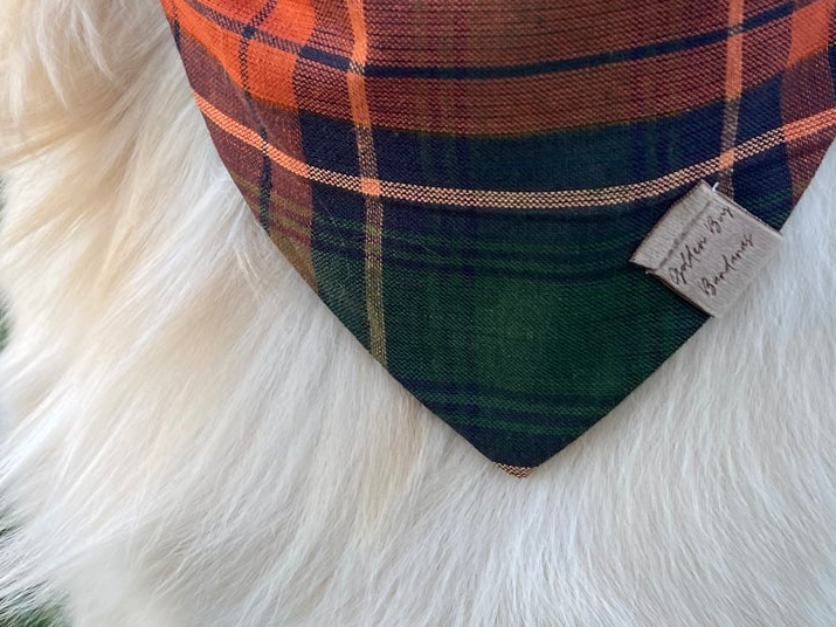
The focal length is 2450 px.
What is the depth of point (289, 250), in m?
0.636
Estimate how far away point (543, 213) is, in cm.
61.1
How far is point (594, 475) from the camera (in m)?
0.618
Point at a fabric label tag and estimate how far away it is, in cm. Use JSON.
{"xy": [706, 249], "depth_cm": 60.1}
